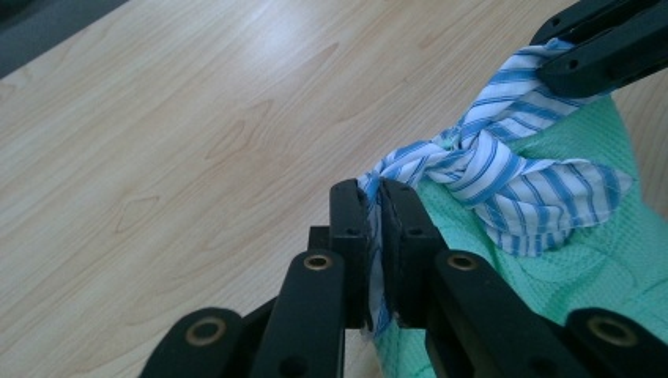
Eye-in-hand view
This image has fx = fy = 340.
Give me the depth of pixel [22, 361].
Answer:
approx. 17.4cm
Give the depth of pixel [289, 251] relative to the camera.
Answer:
approx. 19.1cm
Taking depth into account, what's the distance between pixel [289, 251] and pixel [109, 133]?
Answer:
approx. 15.7cm
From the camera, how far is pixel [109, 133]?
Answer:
approx. 23.7cm
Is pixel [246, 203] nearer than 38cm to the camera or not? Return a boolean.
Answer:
true
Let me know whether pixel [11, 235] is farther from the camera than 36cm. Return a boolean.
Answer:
false
